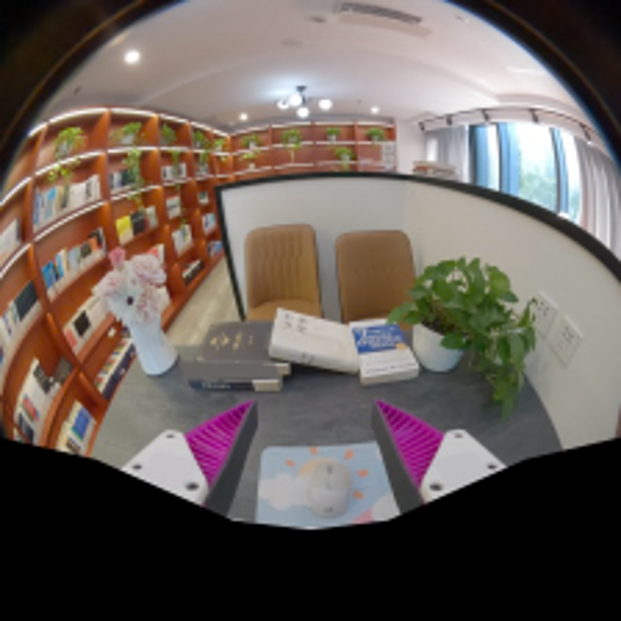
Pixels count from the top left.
For this image, determine the depth of pixel (228, 306). No need to be exact.
Answer:
Around 8 ft.
So how far away from us is pixel (289, 223) in this picture? No need to be exact.
Answer:
5 ft.
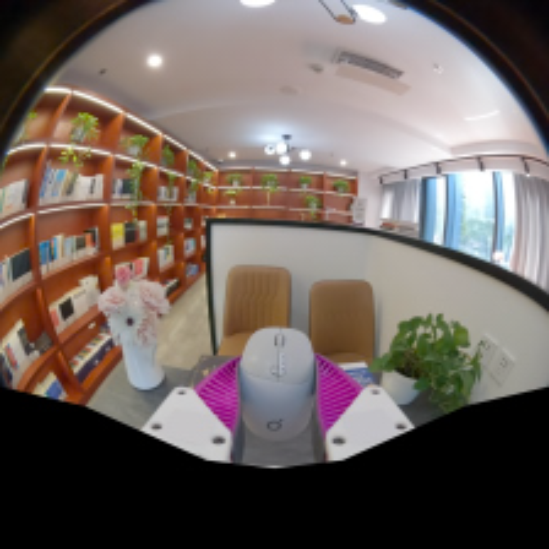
For this image, determine the depth of pixel (336, 231). No need to be exact.
Answer:
Around 5 ft.
So how far away from us is pixel (319, 207) in this picture? No need to be exact.
Answer:
15 ft.
